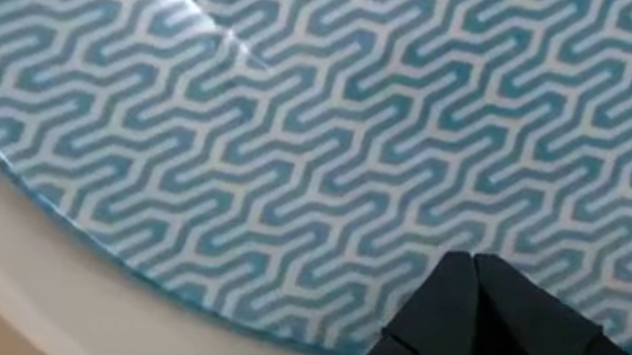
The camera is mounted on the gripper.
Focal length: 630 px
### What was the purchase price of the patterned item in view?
The photo cannot show that.

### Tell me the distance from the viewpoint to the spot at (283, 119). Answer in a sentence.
Seen from the camera, the spot at (283, 119) lies at a depth of 11.2 cm.

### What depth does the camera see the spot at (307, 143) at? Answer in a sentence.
The spot at (307, 143) has a depth from the camera of 11.1 cm.

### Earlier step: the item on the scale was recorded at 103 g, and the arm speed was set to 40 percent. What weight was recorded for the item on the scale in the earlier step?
103 g

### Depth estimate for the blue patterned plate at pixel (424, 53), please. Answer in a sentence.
The z-distance from the camera to the blue patterned plate at pixel (424, 53) is 11.1 cm.

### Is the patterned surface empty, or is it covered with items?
The visible part of the patterned surface is empty.

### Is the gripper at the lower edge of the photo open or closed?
The gripper appears to be closed, with its dark fingers together.

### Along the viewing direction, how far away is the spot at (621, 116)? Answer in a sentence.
The distance from the camera to the spot at (621, 116) is 10.4 cm.

